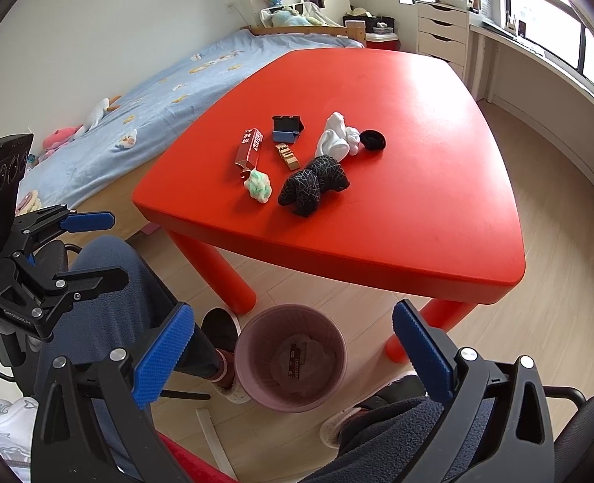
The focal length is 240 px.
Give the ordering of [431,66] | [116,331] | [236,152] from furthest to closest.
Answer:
[431,66] → [236,152] → [116,331]

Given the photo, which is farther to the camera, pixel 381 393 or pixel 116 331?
pixel 381 393

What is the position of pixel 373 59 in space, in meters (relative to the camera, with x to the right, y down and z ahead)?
(0.208, -0.484, 0.487)

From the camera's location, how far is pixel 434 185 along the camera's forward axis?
221 mm

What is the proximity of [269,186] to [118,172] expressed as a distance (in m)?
0.630

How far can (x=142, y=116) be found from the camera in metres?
0.740

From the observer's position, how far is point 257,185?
0.777ft

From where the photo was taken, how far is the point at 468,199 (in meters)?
0.204

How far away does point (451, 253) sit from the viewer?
0.177m

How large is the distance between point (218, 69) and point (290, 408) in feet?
4.243

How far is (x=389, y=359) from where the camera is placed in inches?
21.27

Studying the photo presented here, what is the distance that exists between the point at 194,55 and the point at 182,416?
1976mm

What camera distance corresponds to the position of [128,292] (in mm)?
233

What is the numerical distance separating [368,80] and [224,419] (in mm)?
884

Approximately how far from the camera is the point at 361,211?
0.218 metres

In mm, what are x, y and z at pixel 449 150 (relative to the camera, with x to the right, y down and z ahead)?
(197, -115, 249)

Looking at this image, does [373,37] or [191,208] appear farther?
[373,37]

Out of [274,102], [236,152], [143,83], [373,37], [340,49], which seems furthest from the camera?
[373,37]

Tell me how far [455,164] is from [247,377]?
48.7 cm

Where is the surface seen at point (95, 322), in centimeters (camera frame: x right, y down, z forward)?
(-21.5, 8.9, 18.2)

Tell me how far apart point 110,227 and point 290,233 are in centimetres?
18.2

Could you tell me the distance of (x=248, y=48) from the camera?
1080 mm

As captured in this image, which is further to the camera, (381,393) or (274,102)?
(381,393)
